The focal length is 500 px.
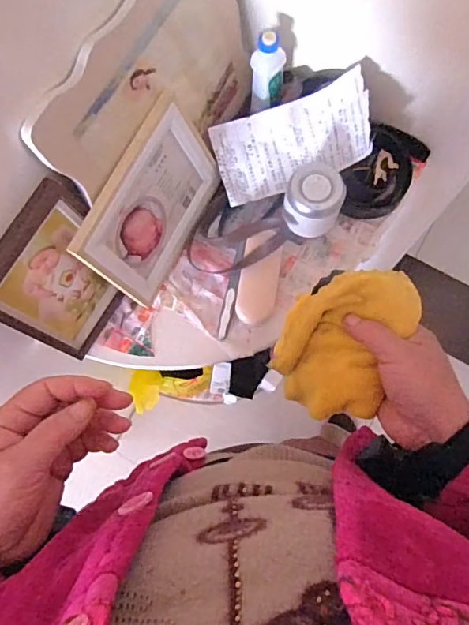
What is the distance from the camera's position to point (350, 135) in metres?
0.62

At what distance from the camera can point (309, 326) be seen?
42.5 cm

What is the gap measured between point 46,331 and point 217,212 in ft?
0.90

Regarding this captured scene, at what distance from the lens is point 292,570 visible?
225 mm

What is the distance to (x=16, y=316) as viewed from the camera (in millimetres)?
533

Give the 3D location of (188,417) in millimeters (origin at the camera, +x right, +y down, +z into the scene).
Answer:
(-110, 252, 1192)

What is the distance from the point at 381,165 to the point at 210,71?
25.2 centimetres

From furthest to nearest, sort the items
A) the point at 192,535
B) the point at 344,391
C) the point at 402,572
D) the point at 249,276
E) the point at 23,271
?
the point at 249,276
the point at 23,271
the point at 344,391
the point at 192,535
the point at 402,572

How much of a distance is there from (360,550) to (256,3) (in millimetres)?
632

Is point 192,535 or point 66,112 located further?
point 66,112

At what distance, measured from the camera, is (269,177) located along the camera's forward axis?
0.68 metres

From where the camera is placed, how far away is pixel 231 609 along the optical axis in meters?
0.21

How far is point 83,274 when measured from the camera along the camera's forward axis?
60.5 centimetres

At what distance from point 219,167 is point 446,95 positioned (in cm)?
29.5

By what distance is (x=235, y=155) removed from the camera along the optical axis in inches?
26.73

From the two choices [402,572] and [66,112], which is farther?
[66,112]

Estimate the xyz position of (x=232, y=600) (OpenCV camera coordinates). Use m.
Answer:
(-0.001, 0.126, 0.218)

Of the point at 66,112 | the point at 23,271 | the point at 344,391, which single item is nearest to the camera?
the point at 344,391

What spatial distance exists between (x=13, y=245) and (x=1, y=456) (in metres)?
0.26

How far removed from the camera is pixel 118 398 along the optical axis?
0.35m

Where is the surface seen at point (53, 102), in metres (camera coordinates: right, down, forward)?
(-0.162, -0.187, 0.446)

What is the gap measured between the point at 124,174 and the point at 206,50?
0.642ft

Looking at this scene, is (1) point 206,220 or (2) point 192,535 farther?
(1) point 206,220
